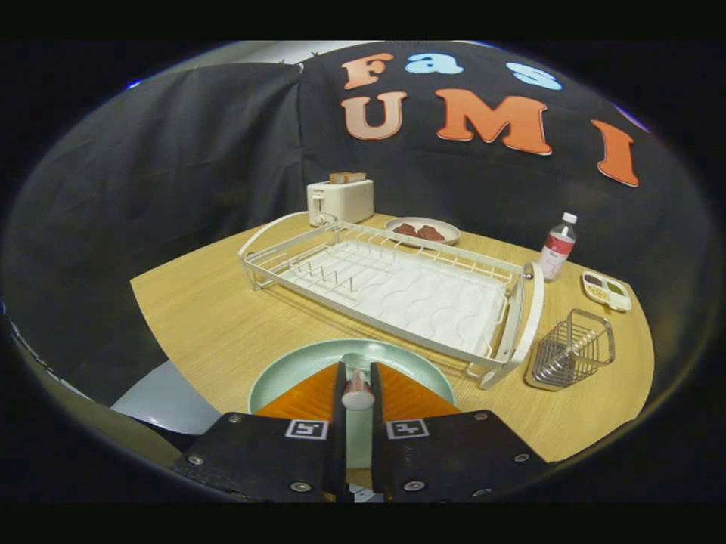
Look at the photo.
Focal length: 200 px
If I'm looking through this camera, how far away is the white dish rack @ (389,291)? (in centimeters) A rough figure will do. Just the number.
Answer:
37
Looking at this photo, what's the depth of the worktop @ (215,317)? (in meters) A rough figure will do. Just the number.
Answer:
0.30
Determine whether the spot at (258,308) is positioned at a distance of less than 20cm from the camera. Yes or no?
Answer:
no
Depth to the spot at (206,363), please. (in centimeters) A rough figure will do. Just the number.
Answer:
22
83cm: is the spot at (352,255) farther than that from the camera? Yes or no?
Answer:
no
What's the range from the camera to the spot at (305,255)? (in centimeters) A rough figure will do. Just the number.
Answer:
48
